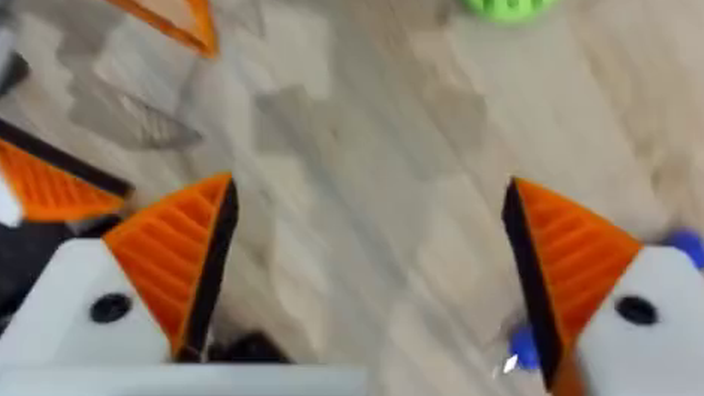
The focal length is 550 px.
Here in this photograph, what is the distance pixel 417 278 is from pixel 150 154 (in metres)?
0.27

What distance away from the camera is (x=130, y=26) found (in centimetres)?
42.2

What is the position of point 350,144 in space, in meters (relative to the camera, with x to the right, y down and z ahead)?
(-0.001, -0.047, 0.469)

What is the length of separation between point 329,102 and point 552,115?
0.638 ft

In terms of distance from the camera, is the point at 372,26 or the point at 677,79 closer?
the point at 372,26

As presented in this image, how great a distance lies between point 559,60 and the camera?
453mm

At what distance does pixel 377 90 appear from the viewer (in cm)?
45.3

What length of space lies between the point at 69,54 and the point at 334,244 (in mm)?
270

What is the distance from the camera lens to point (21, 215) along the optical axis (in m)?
0.29

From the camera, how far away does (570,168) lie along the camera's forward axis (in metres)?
0.49

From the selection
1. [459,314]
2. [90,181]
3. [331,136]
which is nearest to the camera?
[90,181]

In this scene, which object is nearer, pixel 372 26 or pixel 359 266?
pixel 372 26

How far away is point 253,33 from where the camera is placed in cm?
43.0

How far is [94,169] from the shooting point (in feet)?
0.99

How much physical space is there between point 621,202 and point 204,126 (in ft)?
1.26

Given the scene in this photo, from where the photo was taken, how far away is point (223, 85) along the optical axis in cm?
44.4

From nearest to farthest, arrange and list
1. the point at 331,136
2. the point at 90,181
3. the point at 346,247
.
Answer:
the point at 90,181
the point at 331,136
the point at 346,247

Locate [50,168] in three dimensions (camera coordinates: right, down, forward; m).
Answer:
(-0.158, -0.016, 0.287)

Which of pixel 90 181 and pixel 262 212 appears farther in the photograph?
pixel 262 212

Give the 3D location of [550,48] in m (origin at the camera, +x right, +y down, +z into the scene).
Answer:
(0.166, -0.125, 0.449)

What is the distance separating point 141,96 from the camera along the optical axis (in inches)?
17.46

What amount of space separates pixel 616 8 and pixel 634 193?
17.1 cm

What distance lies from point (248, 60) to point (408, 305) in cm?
27.3
